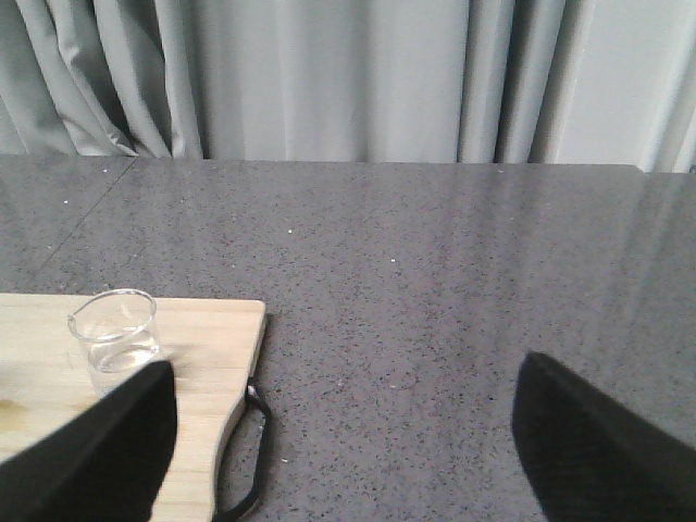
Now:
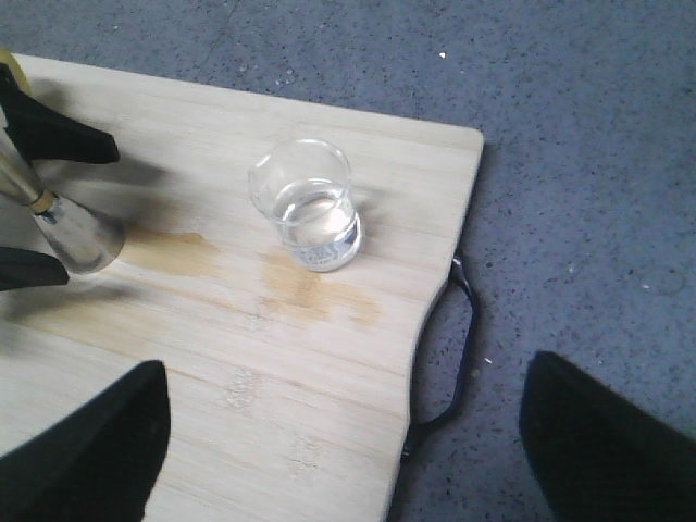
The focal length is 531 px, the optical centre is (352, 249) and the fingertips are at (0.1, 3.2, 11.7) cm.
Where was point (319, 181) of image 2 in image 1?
[131, 329]
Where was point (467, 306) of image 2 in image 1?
[262, 421]
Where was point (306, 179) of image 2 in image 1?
[119, 329]
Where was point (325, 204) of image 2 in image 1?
[136, 352]
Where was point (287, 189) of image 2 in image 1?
[102, 337]
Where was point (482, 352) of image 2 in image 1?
[277, 454]
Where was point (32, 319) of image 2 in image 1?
out of view
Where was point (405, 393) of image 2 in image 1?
[210, 485]
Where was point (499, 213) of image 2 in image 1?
[283, 356]
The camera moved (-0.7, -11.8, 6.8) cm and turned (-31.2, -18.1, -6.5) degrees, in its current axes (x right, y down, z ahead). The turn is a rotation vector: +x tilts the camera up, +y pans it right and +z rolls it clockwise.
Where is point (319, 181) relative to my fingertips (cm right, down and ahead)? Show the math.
In image 1: (131, 329)
Lens distortion: small
With the camera's turn undone = (131, 329) rotated by (31.2, 18.1, 6.5) degrees = (314, 14)
Shift in y = 14 - 181 = -167 px
Pixels from centre = 14 - 249 = -235 px
Depth = (focal length · move down - pixels from centre · move ahead) / shift = (531 · (-11.8) - (-235) · 6.8) / (-167) = (-6265.8 - (-1598)) / (-167) = -4667.8 / (-167) = 28.0 cm
Right of the camera = (x - centre x) · depth / focal length = (319 - 352) · 28.0 / 531 = -1.7 cm
Down from the camera = (y - centre y) · depth / focal length = (181 - 249) · 28.0 / 531 = -3.6 cm
From the fingertips = (right, down, depth) - fingertips = (-1.7, -3.6, 28.0) - (0.1, 3.2, 11.7) = (-1.8, -6.8, 16.3) cm
Would closing now pinch that exact spot? no
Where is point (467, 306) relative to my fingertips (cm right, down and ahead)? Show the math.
In image 1: (262, 421)
Lens distortion: small
With the camera's turn undone = (262, 421) rotated by (31.2, 18.1, 6.5) degrees = (433, 121)
Shift in y = 121 - 306 = -185 px
Pixels from centre = 121 - 249 = -128 px
Depth = (focal length · move down - pixels from centre · move ahead) / shift = (531 · (-11.8) - (-128) · 6.8) / (-185) = (-6265.8 - (-870.4)) / (-185) = -5395.4 / (-185) = 29.2 cm
Right of the camera = (x - centre x) · depth / focal length = (467 - 352) · 29.2 / 531 = 6.3 cm
Down from the camera = (y - centre y) · depth / focal length = (306 - 249) · 29.2 / 531 = 3.1 cm
From the fingertips = (right, down, depth) - fingertips = (6.3, 3.1, 29.2) - (0.1, 3.2, 11.7) = (6.2, -0.1, 17.5) cm
Would closing now pinch that exact spot? no
